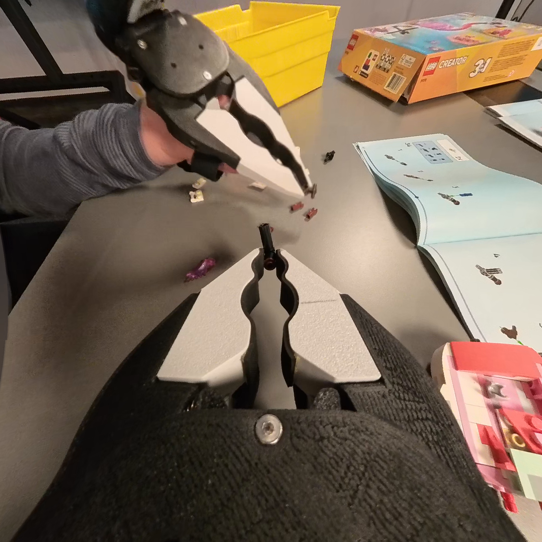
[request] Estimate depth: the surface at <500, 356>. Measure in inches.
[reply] 4.8 in
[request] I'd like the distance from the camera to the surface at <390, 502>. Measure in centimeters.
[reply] 4.0 cm
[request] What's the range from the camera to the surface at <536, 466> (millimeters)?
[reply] 96 mm
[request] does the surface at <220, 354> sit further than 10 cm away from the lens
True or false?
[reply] false
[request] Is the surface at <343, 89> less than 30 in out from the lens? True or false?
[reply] true
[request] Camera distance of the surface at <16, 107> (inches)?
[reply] 84.7 in
